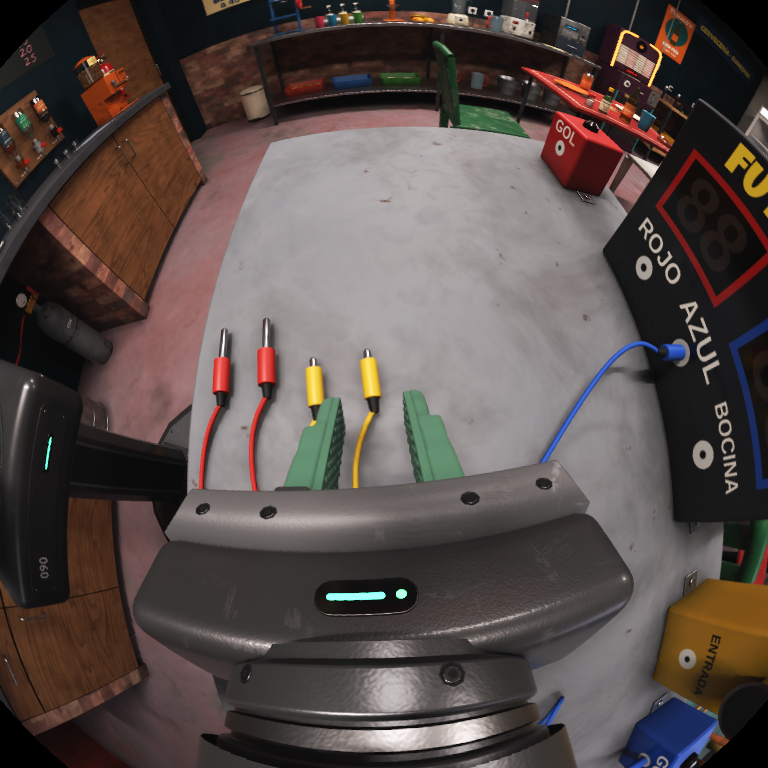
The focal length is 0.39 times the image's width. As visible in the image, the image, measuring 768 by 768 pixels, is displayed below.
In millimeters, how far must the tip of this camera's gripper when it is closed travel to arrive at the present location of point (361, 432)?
39

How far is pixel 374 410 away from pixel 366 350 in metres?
0.044

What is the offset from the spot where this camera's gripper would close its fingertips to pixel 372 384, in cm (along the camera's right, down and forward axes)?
(-0.2, -1.4, 3.8)

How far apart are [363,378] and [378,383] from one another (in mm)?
11

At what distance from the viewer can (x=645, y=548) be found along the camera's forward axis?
6.29 inches

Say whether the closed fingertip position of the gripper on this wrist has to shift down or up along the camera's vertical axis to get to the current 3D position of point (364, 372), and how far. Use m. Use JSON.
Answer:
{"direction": "up", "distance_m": 0.022}

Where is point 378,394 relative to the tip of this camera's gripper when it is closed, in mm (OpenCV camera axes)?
(2, -7, 38)

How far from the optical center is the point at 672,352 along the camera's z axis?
16.1 cm

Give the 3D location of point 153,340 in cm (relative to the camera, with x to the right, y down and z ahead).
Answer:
(-116.0, -21.9, 118.6)

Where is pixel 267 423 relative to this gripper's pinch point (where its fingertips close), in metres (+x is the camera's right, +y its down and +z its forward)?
(-0.079, 0.015, 0.044)

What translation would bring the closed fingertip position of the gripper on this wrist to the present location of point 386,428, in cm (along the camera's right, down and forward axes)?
(0.8, 1.6, 4.0)

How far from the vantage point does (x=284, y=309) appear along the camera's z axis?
9.34 inches

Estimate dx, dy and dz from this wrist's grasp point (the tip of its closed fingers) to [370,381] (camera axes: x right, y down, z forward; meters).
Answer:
(-0.003, -0.016, 0.039)

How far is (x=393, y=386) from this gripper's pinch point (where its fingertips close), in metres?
0.053

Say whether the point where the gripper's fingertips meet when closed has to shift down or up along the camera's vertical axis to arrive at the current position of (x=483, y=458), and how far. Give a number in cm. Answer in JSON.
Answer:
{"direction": "down", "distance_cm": 3.7}

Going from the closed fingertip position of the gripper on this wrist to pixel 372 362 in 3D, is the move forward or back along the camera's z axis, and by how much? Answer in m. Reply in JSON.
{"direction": "forward", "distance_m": 0.044}

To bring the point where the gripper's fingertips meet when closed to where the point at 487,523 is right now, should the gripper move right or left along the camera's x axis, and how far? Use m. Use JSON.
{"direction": "right", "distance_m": 0.029}

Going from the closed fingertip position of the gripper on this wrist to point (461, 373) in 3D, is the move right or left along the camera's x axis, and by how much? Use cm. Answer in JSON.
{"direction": "right", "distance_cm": 6.3}

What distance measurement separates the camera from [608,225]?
0.274 metres
